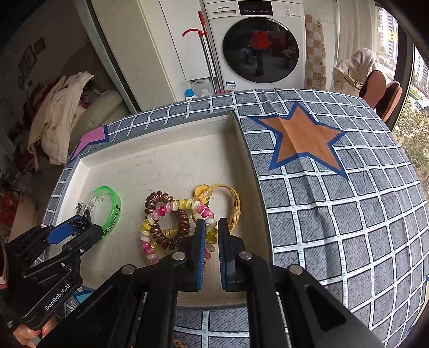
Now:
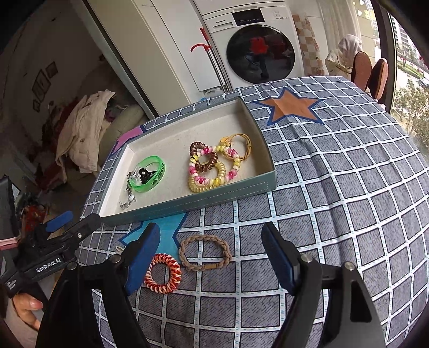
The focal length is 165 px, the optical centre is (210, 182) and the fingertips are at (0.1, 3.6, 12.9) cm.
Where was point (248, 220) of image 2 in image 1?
[221, 332]
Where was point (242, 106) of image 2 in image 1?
[234, 124]
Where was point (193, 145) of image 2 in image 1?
[151, 198]
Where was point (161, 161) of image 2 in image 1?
[115, 199]
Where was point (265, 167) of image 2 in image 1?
[259, 250]
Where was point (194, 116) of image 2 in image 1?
[165, 132]
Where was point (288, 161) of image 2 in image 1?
[293, 248]
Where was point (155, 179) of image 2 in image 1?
[106, 229]
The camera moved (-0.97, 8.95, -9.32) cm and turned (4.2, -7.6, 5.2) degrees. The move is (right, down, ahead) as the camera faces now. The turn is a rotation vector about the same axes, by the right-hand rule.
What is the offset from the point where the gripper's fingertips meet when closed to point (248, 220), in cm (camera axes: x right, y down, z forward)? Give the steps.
Same point in image 1: (221, 332)
Lens distortion: too large to triangulate
Depth ≈ 17.8 cm
Right of the camera ≈ 4.4 cm
Down from the camera ≈ 4.2 cm
From the fingertips = (right, down, depth) − fingertips = (4.4, 4.2, 17.8) − (0.1, 3.6, 12.9) = (4.3, 0.6, 4.9) cm
Between the fingers? no
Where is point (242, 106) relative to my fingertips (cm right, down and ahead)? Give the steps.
Same point in image 1: (234, 124)
Lens distortion: too large to triangulate
Depth ≈ 30.2 cm
Right of the camera ≈ 6.5 cm
Down from the camera ≈ -15.4 cm
From the fingertips = (right, down, depth) − fingertips = (6.5, -15.4, 30.2) − (0.1, 3.6, 12.9) = (6.4, -19.0, 17.3) cm
Between the fingers? no
